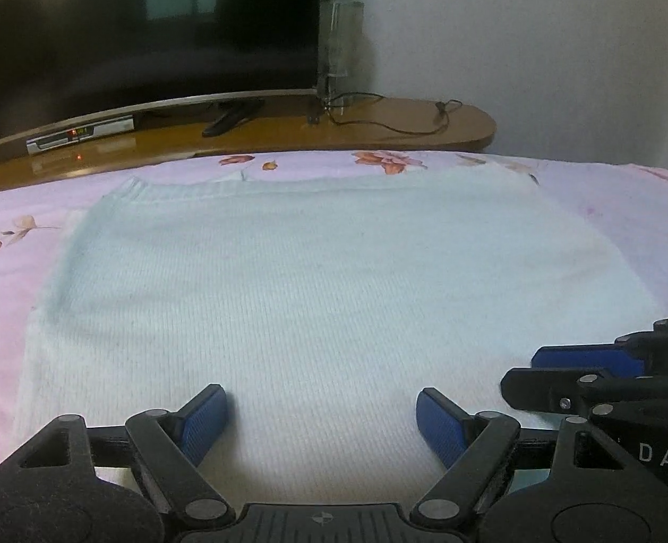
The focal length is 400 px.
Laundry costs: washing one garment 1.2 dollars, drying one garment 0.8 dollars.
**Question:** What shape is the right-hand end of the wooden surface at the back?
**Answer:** Rounded

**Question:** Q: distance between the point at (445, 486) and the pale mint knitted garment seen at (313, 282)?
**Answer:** 16.1 centimetres

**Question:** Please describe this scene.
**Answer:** A pale knitted garment is spread out on a pink floral cloth, with black and blue gripper parts in the foreground. Behind it, a dark screen stands by a brown wooden surface that holds a small device and a black cable. The wall at the back is a plain pale grey.

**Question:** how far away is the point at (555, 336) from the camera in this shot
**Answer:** 19.6 centimetres

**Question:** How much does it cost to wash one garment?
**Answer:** Washing one garment costs 1.2 dollars.

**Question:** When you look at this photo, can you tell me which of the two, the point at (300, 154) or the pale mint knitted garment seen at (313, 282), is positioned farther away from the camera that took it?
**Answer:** The point at (300, 154)

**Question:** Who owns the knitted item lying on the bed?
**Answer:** Can't tell from the photo.

